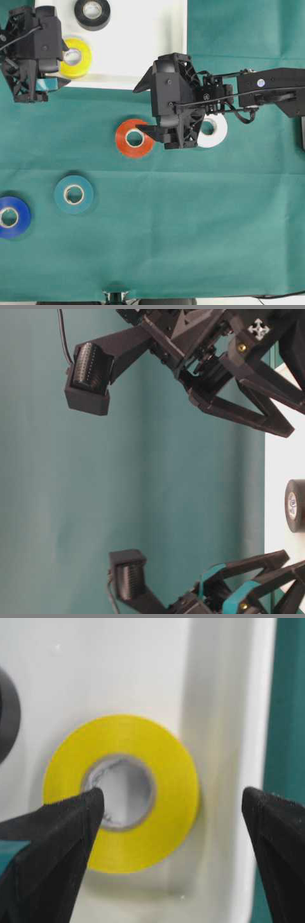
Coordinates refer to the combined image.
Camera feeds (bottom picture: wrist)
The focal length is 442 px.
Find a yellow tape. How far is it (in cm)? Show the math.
Pixel: (149, 826)
Edges: (80, 727), (169, 855)
Apparent size = √((169 - 80)² + (855 - 727)²) = 156 px
Physical size ≈ 7.5 cm
Distance = focal length × physical size / apparent size = 442 × 7.5 / 156 = 21.2 cm
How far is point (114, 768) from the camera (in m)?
0.22
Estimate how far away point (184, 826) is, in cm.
19.9
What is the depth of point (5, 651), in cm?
24.5
